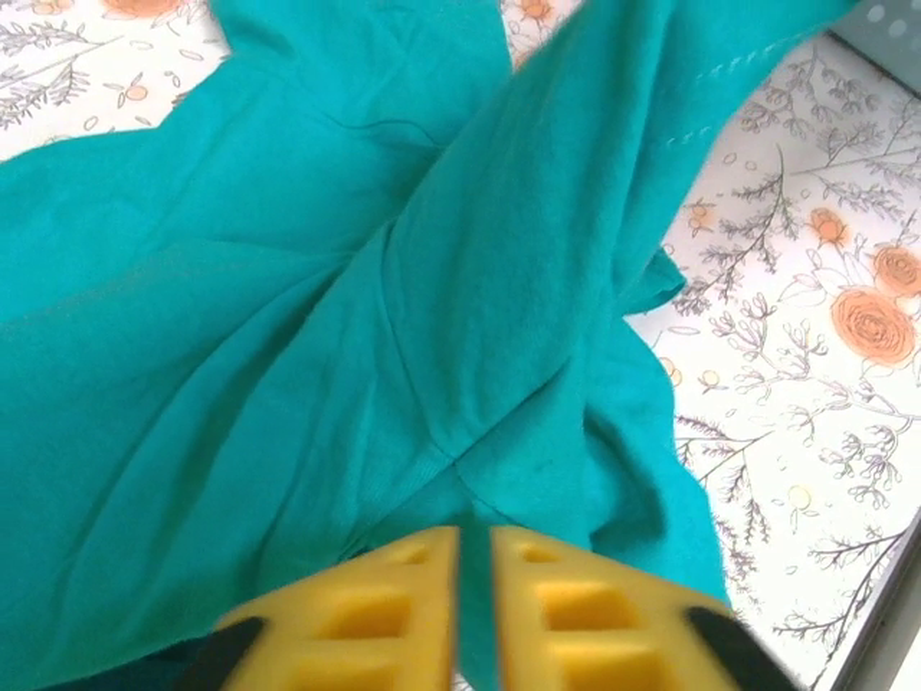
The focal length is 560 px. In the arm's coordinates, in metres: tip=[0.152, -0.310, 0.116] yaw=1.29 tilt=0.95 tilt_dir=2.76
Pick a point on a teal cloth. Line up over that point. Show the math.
Teal cloth: at (305, 241)
Where the gripper would land: (433, 597)
Error right in the image ≈ -0.053 m
Error up in the image ≈ 0.124 m
Image right, in the arm's axes = (cos(yaw), sin(yaw)) = (cos(1.29), sin(1.29)) = (0.277, 0.961)
Image up, in the arm's axes = (-sin(yaw), cos(yaw)) = (-0.961, 0.277)
Move = error right × image right + error up × image up = -0.053 × (0.277, 0.961) + 0.124 × (-0.961, 0.277) = (-0.134, -0.017) m
New position = tip + move = (0.152, -0.310) + (-0.134, -0.017) = (0.018, -0.327) m
Length of the move = √((-0.134)² + (-0.017)²) = 0.135 m
Already lined up (within 0.02 m)? 0.135 ≥ 0.02, so no
